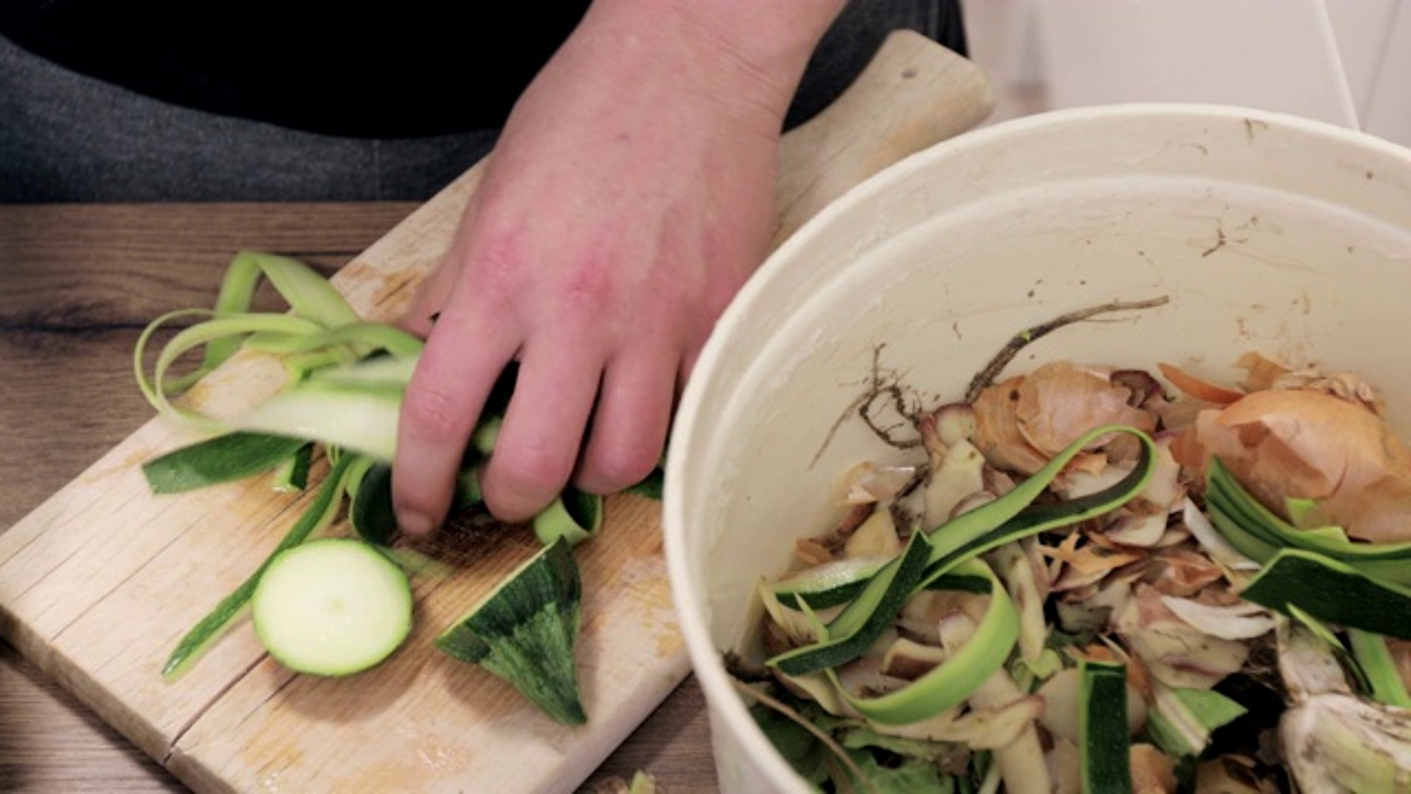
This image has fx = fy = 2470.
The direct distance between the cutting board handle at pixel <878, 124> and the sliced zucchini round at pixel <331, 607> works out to 271 millimetres.
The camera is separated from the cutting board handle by 890 millimetres.
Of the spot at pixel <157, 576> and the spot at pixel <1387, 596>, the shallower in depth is the spot at pixel <1387, 596>.
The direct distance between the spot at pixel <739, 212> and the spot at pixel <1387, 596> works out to 264 millimetres.
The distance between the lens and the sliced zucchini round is 769 millimetres.
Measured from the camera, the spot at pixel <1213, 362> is 725 millimetres away.
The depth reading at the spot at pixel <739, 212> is 815 millimetres.
